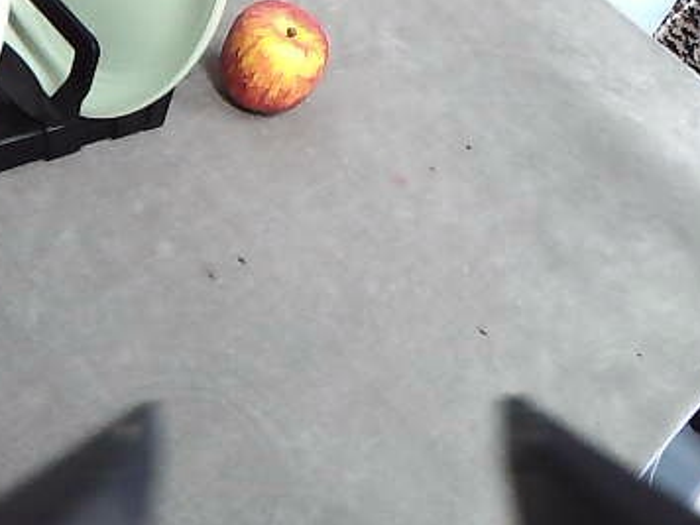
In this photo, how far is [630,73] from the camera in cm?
88.4

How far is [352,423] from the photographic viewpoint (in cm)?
49.7

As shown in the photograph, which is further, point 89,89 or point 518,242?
point 518,242

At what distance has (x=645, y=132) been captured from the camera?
0.824 m

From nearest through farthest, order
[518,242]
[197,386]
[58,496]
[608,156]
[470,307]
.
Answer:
[58,496]
[197,386]
[470,307]
[518,242]
[608,156]

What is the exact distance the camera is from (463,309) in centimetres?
59.0

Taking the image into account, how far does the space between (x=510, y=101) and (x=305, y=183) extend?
0.249m

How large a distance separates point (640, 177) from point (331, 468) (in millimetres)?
436

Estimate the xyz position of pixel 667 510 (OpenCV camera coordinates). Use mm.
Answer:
(34, 26, 97)

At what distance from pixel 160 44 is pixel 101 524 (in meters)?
0.445

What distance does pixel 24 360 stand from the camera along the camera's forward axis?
0.446 metres

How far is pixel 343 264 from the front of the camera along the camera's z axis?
1.881 feet

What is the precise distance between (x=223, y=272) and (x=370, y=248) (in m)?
0.110

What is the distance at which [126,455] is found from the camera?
11.2 cm

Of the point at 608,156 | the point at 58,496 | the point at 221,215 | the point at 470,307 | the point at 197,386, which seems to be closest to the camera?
the point at 58,496

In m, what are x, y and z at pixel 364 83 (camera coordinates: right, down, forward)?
(0.012, -0.142, 0.705)

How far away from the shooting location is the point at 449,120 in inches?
28.27

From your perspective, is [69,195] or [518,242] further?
[518,242]

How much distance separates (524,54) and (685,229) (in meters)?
0.218

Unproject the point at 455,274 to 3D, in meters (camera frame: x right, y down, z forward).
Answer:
(0.072, 0.008, 0.610)

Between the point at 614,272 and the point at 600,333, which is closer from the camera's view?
the point at 600,333

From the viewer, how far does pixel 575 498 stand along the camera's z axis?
10.3 cm

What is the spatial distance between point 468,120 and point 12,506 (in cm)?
66.0
